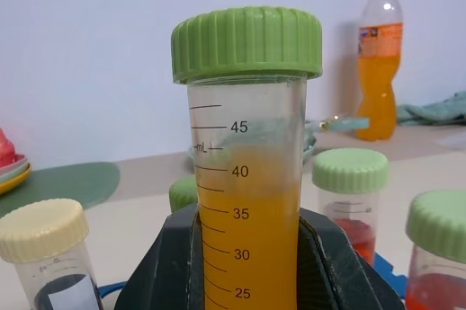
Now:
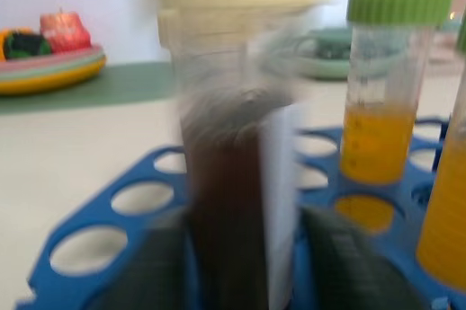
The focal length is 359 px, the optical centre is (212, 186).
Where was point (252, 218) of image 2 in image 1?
out of view
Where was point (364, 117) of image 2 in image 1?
hidden
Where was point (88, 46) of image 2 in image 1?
[12, 157]
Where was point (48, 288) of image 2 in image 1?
out of view
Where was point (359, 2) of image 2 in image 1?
[173, 199]
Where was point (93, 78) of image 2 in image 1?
[17, 188]
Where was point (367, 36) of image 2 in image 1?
hidden
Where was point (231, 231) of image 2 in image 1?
out of view
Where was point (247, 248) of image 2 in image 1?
out of view
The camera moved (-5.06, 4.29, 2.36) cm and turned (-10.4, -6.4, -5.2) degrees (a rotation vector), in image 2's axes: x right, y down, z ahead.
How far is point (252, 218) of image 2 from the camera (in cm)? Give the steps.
Match in image 1: out of view, so can't triangulate
Depth by eye ≈ 8.3 cm
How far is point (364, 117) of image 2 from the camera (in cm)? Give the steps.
Match in image 1: hidden, so can't triangulate
Depth by eye ≈ 14.6 cm
